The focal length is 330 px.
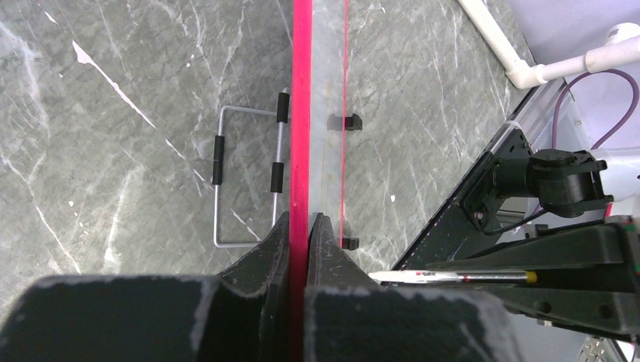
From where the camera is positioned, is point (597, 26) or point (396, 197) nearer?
point (396, 197)

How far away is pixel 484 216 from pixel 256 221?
376mm

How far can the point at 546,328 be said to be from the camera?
0.627 meters

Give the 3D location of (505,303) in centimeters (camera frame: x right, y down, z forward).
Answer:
(13.0, 8.4, 22.5)

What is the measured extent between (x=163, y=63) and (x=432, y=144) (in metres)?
0.375

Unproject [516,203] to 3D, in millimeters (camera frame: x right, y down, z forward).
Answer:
(345, 35, 565)

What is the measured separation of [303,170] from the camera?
0.103 m

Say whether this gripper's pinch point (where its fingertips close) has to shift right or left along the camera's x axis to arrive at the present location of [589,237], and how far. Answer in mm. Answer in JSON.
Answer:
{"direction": "right", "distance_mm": 167}

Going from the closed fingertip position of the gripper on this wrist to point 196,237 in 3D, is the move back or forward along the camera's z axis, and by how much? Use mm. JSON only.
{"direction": "forward", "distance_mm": 192}

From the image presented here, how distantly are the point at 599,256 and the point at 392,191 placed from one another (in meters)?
0.280

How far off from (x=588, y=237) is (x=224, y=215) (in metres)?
0.310

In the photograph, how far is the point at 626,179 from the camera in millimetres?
393

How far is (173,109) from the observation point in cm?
33.2

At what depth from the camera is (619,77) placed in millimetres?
599

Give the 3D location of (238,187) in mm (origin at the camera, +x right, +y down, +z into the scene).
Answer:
(-89, 5, 361)

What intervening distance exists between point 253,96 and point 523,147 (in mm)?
489

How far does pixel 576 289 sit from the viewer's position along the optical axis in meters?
0.204

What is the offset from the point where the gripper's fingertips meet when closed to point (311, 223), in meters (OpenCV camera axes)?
(0.003, -0.002, -0.022)

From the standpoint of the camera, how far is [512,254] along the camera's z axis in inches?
8.93

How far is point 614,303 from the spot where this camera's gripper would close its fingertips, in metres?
0.177

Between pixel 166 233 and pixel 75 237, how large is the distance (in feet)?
0.251

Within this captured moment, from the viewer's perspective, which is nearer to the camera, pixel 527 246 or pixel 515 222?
pixel 527 246

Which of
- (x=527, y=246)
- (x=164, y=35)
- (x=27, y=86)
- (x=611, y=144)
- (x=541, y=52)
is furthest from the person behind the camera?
(x=611, y=144)

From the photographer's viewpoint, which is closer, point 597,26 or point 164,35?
point 164,35

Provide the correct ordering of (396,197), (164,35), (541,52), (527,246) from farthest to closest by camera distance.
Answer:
1. (541,52)
2. (396,197)
3. (164,35)
4. (527,246)

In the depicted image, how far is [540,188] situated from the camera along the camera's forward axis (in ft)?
1.511

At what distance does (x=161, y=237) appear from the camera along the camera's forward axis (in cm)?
32.6
